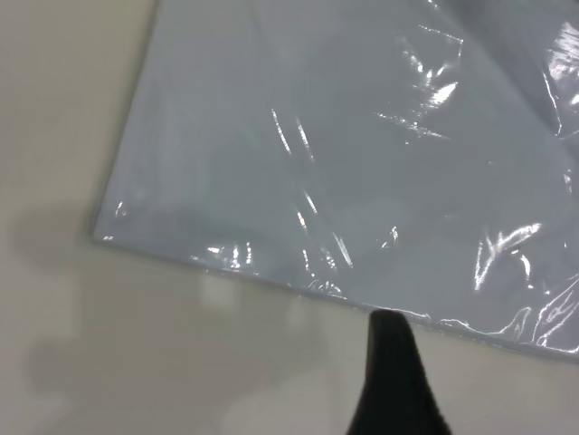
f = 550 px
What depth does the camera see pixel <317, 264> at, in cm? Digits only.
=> 32.5
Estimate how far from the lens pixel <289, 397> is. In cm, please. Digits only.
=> 31.8
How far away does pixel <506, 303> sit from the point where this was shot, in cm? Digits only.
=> 36.1
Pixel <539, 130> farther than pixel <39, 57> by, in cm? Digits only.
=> 8.6
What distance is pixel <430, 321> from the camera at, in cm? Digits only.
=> 34.6
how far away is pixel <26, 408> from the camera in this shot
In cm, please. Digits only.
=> 28.0
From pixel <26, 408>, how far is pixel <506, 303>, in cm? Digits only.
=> 28.5
